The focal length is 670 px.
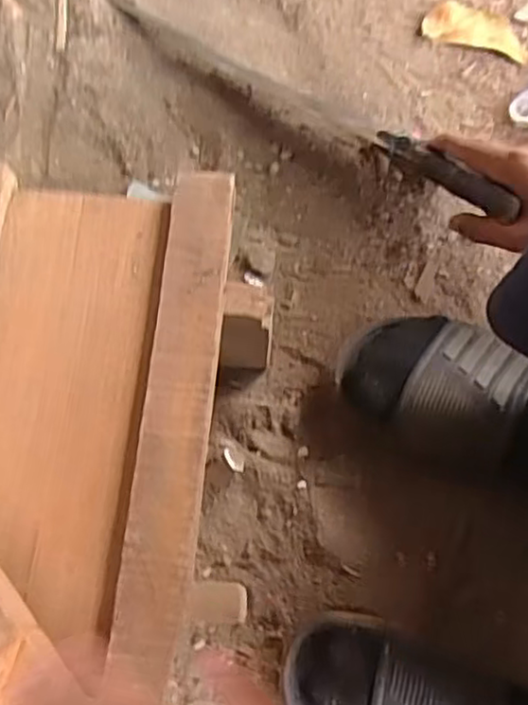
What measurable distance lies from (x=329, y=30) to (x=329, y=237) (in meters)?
0.228

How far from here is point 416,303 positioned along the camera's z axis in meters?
0.581

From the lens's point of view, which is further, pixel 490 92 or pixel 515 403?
pixel 490 92

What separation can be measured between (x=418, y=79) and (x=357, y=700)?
540mm

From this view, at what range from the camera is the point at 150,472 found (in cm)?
39.5

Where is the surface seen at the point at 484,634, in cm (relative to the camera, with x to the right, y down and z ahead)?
(16.1, 20.8, 48.7)

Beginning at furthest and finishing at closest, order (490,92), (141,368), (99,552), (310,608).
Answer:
1. (490,92)
2. (310,608)
3. (141,368)
4. (99,552)

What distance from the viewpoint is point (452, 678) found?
1.401ft

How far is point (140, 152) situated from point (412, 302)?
0.933ft

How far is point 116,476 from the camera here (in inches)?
16.16

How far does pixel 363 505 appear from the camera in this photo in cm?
50.5

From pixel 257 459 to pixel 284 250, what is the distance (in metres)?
0.187

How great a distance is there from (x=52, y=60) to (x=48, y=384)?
392 mm

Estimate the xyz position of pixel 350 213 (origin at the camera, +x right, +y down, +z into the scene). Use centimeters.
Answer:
(7.5, -12.0, 61.7)

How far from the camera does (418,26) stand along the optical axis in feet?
2.266

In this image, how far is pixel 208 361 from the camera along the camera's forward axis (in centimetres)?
42.1

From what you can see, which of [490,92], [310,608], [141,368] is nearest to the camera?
[141,368]

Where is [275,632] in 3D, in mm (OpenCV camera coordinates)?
(8, 207, 480)

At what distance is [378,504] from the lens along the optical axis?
0.505 m

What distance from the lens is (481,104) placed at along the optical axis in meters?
0.657

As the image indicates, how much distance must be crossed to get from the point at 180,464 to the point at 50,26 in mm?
500

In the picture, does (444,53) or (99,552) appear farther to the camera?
(444,53)

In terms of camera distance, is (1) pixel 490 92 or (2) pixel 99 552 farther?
(1) pixel 490 92
